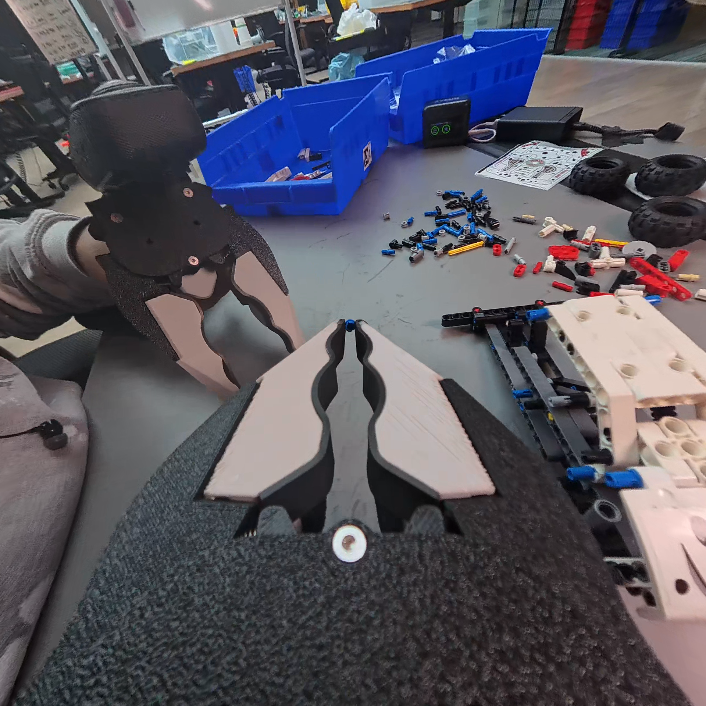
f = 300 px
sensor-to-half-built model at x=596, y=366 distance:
11.5 centimeters
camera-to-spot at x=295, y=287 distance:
32.9 centimeters
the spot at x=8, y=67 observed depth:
286.4 centimeters
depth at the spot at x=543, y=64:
347.6 centimeters
